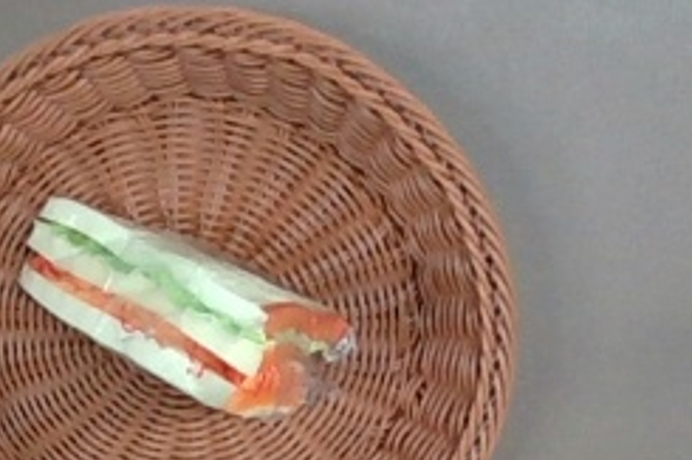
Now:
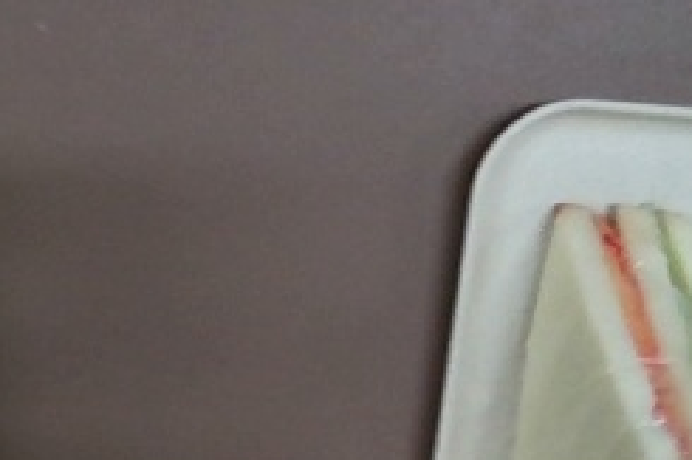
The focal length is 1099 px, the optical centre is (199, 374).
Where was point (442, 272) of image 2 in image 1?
out of view
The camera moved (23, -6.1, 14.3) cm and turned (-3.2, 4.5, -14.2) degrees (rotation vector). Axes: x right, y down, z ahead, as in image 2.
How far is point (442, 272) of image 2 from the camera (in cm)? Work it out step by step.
In image 1: out of view, so can't triangulate
Depth ≈ 38.1 cm
